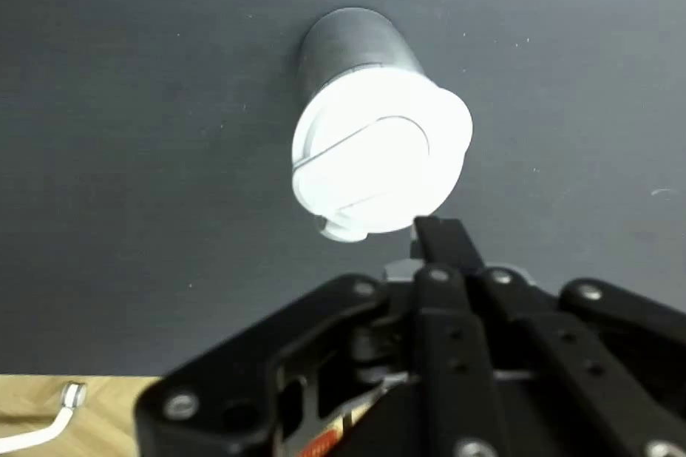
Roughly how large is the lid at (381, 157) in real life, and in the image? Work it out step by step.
True size ≈ 8.6 cm
Edge pixels: (296, 130), (455, 181)
Apparent size = sqrt((455 - 296)^2 + (181 - 130)^2) = 167 px
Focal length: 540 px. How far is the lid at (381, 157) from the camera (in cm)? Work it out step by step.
Depth = focal length * true size / apparent size = 540 * 8.6 / 167 = 27.8 cm
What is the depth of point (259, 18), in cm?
47.2
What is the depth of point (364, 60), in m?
0.294
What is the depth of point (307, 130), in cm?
26.7
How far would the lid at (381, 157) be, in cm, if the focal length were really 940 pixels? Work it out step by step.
Depth = focal length * true size / apparent size = 940 * 8.6 / 167 = 48.4 cm
